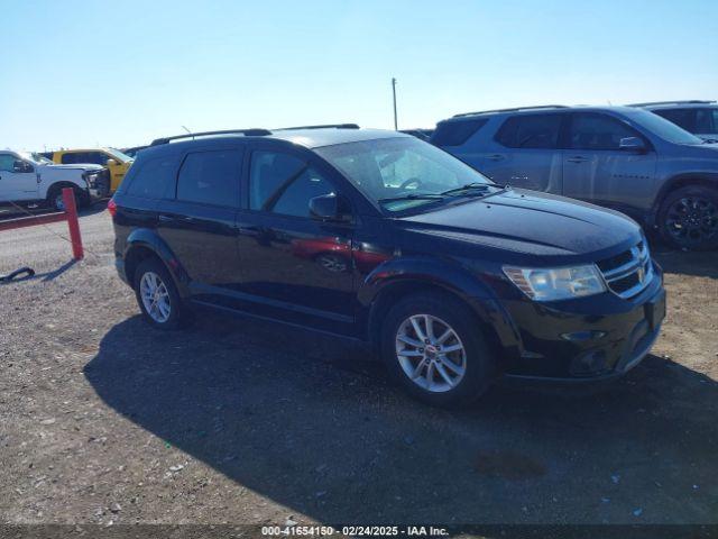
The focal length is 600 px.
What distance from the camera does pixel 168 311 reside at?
5676mm

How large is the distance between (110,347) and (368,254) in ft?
9.44

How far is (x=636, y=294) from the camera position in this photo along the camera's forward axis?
3611mm

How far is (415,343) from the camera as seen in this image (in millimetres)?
3783

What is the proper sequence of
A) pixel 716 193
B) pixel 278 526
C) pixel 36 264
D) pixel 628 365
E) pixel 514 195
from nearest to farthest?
pixel 278 526
pixel 628 365
pixel 514 195
pixel 716 193
pixel 36 264

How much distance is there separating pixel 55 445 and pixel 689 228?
706 cm

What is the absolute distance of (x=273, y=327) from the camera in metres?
4.64

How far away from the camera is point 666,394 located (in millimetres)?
3816

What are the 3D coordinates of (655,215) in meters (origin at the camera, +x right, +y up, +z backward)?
(3.70, 0.68, -7.48)

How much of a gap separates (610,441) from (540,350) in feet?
2.11

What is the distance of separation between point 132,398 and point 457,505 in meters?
2.56

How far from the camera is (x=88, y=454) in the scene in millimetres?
3629

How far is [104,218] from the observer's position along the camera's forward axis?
15047 mm

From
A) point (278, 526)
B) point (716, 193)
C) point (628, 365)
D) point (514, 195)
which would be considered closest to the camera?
point (278, 526)

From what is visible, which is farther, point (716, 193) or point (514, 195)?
point (716, 193)

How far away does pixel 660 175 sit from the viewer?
7.30 metres

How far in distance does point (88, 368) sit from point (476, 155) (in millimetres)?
6005

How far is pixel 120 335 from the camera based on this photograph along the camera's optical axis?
5.73 m

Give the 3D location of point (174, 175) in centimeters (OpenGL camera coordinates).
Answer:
(-167, 85, -543)

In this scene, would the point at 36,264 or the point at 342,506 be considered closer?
the point at 342,506

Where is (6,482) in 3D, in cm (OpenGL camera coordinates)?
(-200, -120, -340)

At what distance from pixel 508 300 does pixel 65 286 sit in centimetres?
631

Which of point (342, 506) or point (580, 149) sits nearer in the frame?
point (342, 506)
